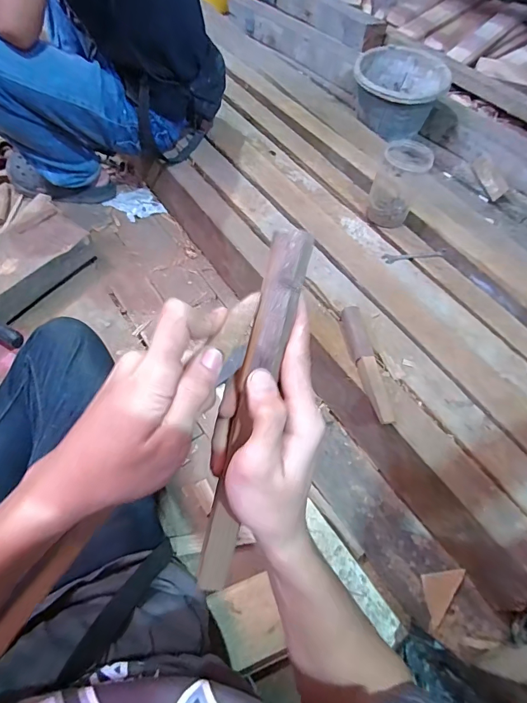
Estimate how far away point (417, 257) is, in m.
0.841
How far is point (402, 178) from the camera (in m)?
0.801
